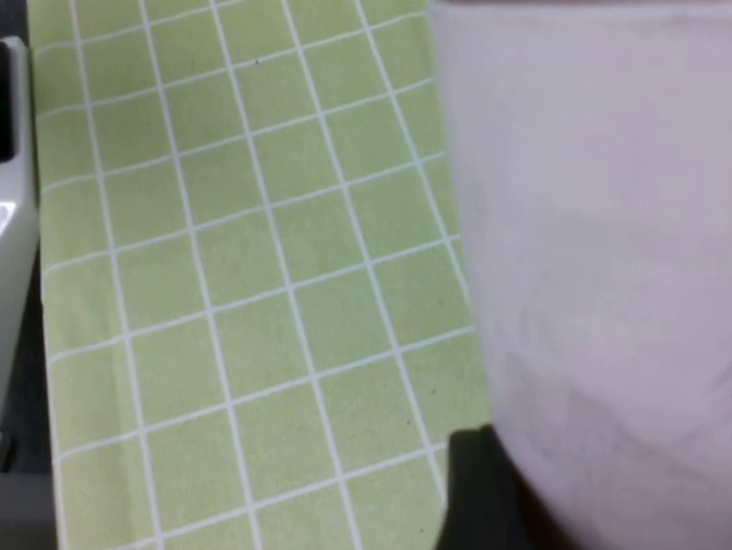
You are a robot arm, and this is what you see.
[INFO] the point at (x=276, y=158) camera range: 18 inches
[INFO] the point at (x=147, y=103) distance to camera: 19 inches
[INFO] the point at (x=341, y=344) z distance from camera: 16 inches
